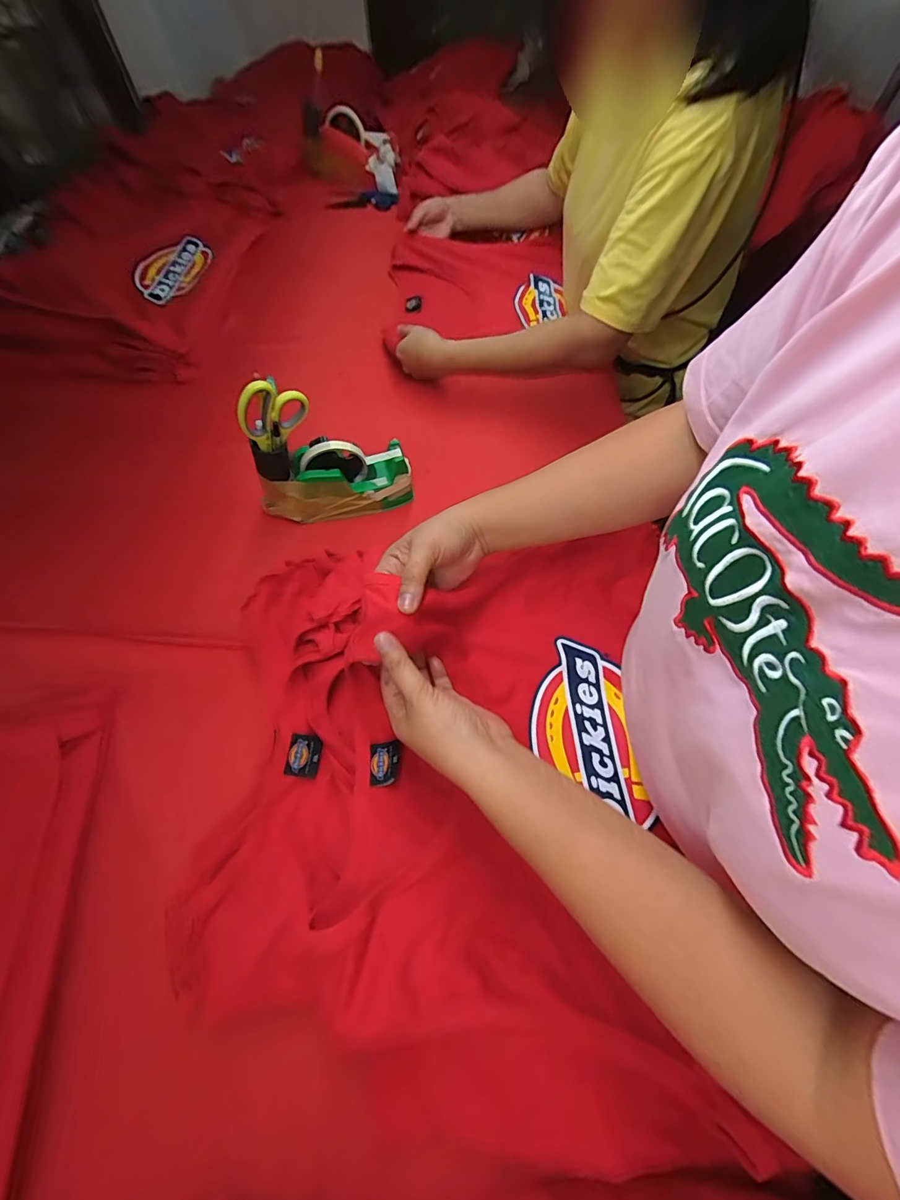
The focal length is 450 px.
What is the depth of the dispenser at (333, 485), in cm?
58.7
